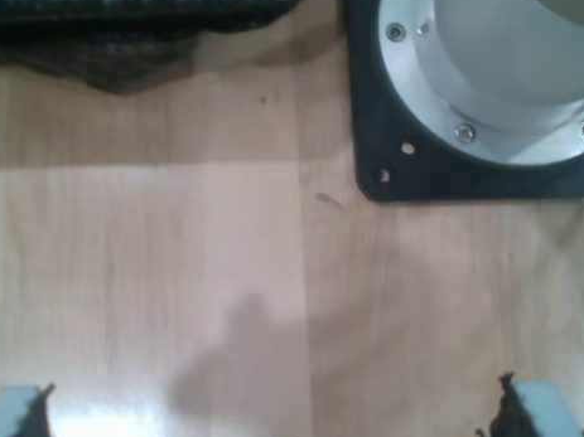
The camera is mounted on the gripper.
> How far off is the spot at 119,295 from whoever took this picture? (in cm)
~33.2cm
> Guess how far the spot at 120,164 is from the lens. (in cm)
~34.0cm
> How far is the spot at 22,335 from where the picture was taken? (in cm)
~32.8cm
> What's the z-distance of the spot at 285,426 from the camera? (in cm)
~32.9cm
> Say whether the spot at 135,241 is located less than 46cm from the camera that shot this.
yep
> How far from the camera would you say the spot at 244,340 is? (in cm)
~33.2cm
